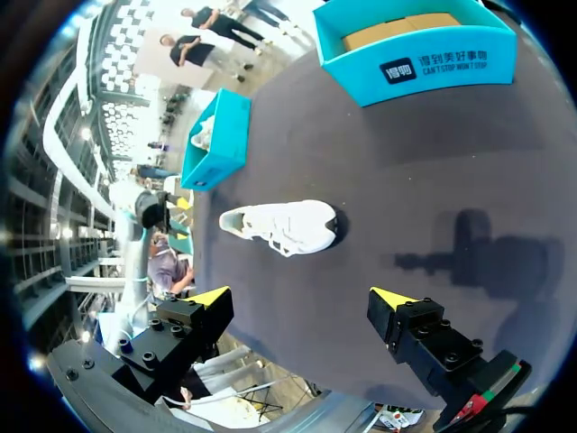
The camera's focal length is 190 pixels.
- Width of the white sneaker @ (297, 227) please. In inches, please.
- 3.8 in.
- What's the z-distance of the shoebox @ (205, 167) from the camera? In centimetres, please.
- 57.2 cm.
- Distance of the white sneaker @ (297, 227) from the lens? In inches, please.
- 13.4 in.
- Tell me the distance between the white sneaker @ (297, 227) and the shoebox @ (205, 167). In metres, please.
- 0.443 m.
